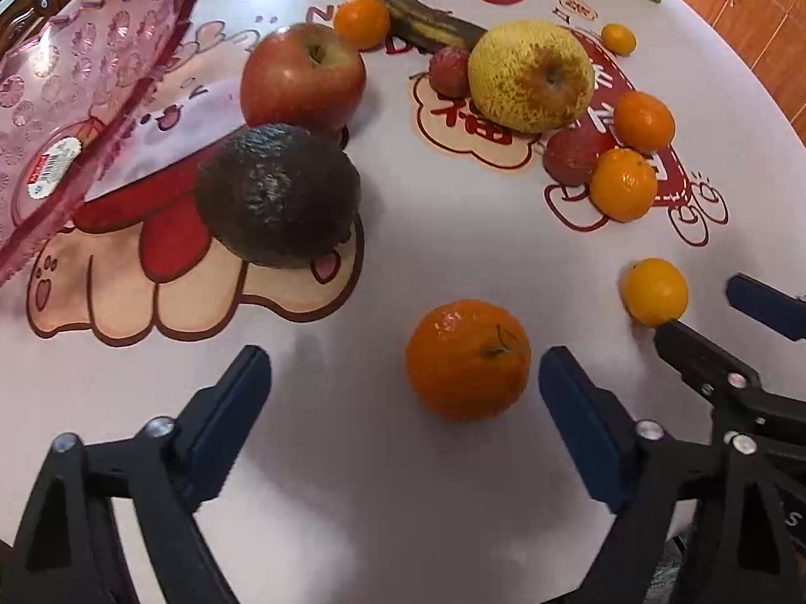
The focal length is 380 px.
Which one's further back, the red apple at (x=302, y=76) or the avocado?
The red apple is further.
Is the tangerine at (x=469, y=353)'s width under 4 in?
yep
